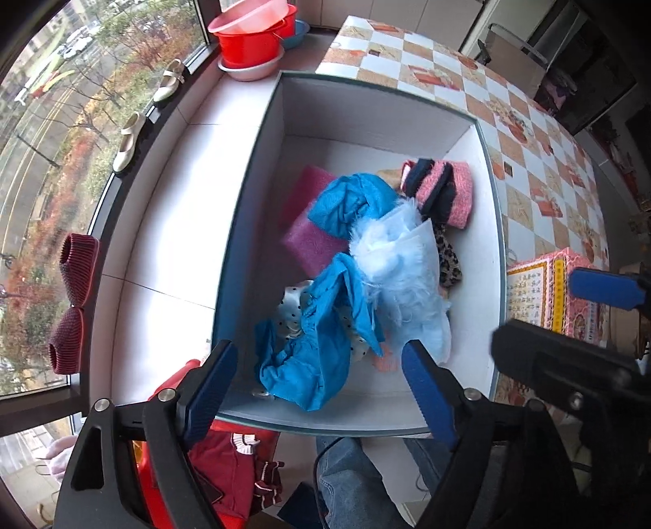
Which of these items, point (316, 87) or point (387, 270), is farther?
point (316, 87)

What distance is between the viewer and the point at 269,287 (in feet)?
0.78

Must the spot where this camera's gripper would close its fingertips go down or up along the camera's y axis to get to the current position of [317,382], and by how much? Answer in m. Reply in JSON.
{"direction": "down", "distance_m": 0.032}

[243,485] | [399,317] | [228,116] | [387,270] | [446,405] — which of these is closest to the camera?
[446,405]

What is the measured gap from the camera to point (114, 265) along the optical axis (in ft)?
2.23

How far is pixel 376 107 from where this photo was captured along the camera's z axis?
0.20 metres

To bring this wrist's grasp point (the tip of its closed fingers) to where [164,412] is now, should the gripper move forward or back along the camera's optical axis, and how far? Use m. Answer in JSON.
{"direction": "back", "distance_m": 0.071}

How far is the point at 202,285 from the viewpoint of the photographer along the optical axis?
0.78 m

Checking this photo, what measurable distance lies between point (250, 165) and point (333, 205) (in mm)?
67

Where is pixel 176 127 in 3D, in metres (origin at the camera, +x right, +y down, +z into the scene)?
(-0.613, -0.646, 0.799)

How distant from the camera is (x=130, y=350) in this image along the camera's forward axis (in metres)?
0.73

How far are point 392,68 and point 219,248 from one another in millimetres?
733

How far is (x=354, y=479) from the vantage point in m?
0.34

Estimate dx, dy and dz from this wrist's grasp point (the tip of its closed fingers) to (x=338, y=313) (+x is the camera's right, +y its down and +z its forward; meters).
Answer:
(0.013, -0.010, 0.042)

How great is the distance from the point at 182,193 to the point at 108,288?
461 mm

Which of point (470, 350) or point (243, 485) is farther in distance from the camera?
point (243, 485)

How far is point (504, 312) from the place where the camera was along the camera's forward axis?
151 mm

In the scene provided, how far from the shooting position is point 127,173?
2.059 ft

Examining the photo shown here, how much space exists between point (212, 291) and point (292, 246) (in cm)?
68.4

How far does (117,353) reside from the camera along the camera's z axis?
0.72 metres

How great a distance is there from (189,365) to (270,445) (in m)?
0.39

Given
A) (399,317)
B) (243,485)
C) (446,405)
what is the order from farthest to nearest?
(243,485) > (399,317) > (446,405)

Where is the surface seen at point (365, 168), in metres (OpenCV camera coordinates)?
(0.053, -0.126, 0.265)

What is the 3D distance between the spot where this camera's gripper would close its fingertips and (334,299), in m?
0.04

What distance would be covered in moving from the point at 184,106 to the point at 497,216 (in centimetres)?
119.2

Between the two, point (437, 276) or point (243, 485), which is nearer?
point (437, 276)

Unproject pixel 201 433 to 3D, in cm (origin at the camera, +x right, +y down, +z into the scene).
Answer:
(-4.0, 5.3, 6.6)
